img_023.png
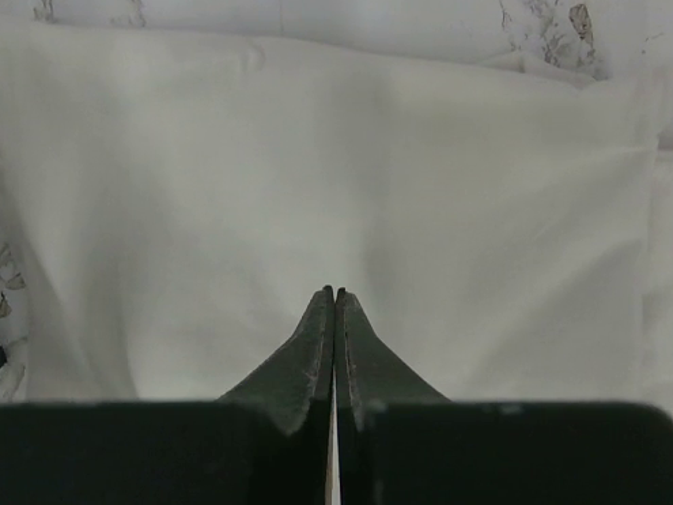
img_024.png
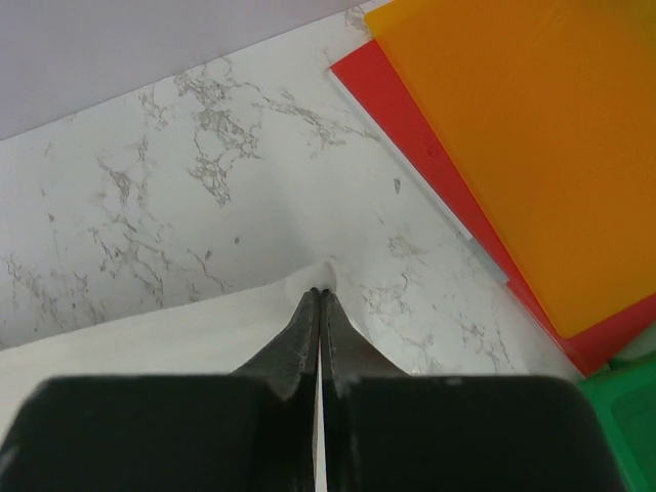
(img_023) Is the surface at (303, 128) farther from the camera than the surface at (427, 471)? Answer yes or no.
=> yes
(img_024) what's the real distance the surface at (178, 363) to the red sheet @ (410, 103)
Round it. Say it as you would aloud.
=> twenty-nine centimetres
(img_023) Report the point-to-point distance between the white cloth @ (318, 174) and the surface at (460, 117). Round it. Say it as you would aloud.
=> five centimetres
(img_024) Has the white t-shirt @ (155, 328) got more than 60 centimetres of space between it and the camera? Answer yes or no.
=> no
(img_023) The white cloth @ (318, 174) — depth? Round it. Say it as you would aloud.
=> nineteen centimetres
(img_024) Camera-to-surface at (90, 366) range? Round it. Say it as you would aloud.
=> thirty-two centimetres
